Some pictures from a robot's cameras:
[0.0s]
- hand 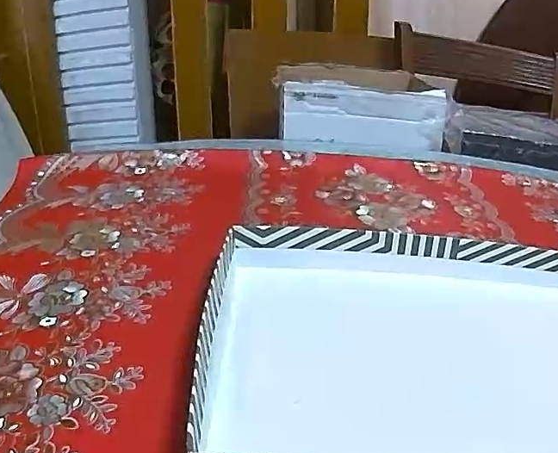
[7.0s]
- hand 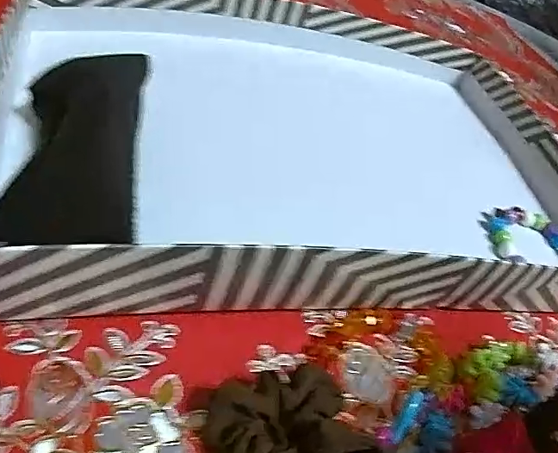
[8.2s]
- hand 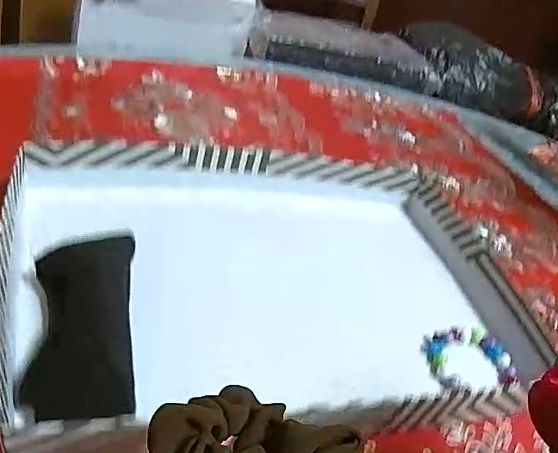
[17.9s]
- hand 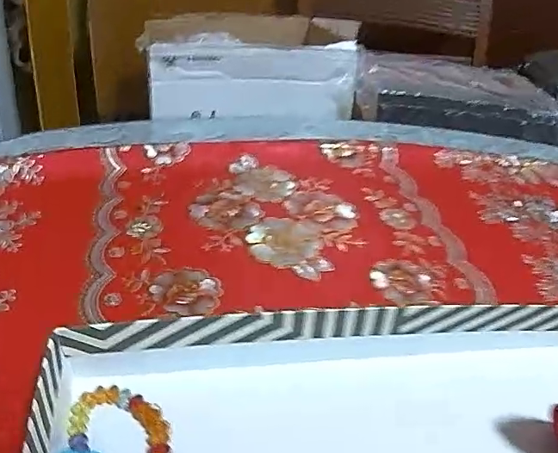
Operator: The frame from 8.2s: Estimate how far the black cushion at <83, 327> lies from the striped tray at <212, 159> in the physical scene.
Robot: 19.6 cm
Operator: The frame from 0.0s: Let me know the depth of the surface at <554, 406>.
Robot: 29.2 cm
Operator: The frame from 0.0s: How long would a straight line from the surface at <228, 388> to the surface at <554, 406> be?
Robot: 20.9 cm
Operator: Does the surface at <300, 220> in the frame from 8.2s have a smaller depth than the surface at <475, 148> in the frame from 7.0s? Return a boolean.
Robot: False
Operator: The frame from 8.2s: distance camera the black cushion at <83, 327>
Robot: 22.5 cm
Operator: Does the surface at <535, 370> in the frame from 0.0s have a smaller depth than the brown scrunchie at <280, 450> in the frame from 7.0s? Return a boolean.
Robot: False
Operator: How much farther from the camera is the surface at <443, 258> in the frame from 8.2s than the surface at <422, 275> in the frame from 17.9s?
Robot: 5.8 cm
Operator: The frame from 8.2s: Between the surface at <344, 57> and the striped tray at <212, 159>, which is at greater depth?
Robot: The surface at <344, 57>
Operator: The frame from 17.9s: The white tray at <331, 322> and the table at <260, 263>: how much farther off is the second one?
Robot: 9.1 cm
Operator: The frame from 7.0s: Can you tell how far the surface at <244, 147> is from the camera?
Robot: 25.9 cm
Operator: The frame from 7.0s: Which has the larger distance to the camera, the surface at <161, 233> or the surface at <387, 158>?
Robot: The surface at <387, 158>
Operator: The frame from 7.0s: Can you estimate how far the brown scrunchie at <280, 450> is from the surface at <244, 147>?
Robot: 16.0 cm
